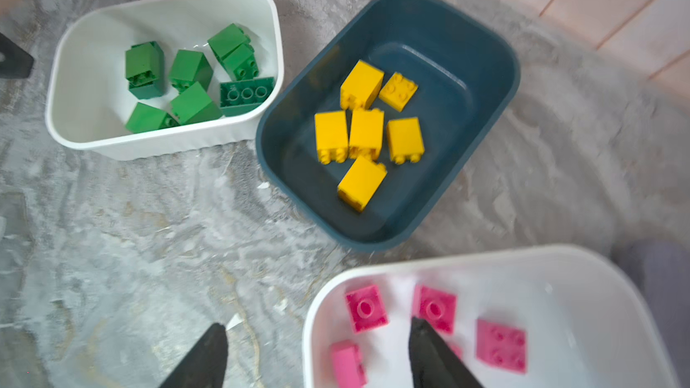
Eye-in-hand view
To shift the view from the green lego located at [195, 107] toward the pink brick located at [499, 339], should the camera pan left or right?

right

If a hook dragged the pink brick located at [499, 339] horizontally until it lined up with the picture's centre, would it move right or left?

left

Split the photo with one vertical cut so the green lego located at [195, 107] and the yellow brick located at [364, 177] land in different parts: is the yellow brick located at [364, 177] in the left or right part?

right

